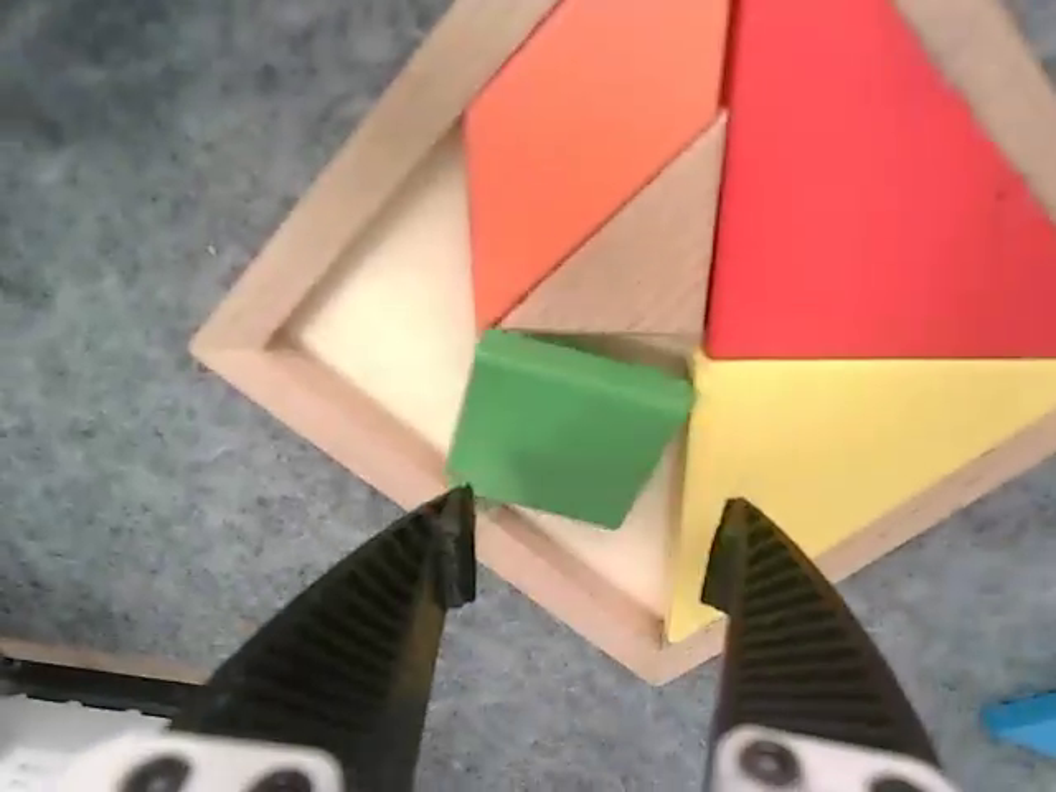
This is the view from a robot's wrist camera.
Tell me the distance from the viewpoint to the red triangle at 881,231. 11.0 centimetres
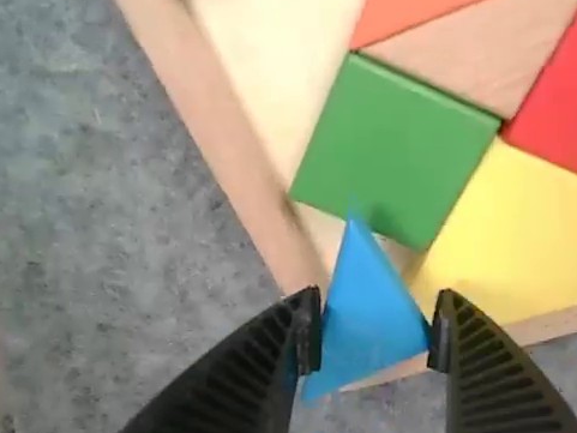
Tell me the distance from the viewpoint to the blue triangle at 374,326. 11.9 centimetres
